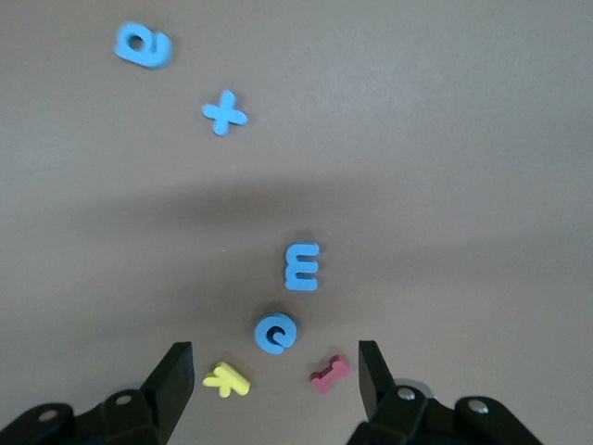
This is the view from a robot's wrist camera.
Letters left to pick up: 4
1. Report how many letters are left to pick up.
There are 4 letters left to pick up.
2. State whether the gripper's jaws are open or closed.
The gripper's jaws are open.
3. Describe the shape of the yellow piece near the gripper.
It is a small Y-like shape with short rounded arms.
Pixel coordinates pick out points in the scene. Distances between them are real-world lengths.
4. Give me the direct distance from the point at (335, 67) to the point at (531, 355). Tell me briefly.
I'd say 0.276 m.
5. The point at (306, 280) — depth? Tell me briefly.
Roughly 0.272 m.
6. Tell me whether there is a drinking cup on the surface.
No, there is no drinking cup on the surface.
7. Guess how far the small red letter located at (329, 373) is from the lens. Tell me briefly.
Estimated at 0.289 m.
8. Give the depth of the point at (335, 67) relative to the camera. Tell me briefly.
The point at (335, 67) sits about 0.244 m away.
